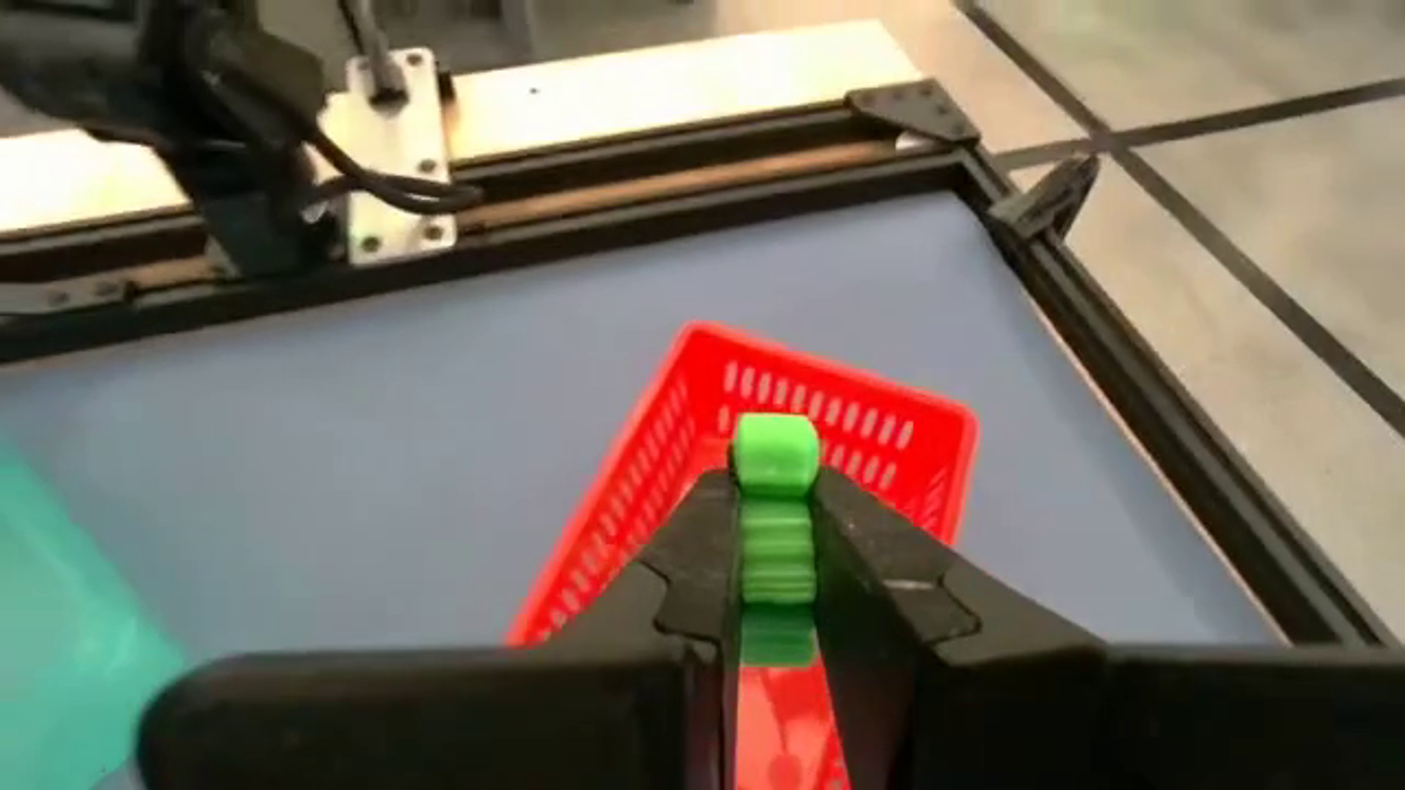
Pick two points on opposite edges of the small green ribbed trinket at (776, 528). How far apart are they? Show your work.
Real span: about 3.5 cm
Edge pixels: (776, 413), (776, 668)
Apparent span = 668 - 413 = 255 px
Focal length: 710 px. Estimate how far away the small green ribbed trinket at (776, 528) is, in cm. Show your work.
Depth = focal length * real span / apparent span = 710 * 3.5 / 255 = 9.7 cm
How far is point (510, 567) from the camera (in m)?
0.277
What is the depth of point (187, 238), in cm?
35.8
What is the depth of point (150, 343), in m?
0.340
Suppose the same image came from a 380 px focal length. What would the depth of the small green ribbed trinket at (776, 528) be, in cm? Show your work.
Depth = focal length * real span / apparent span = 380 * 3.5 / 255 = 5.2 cm
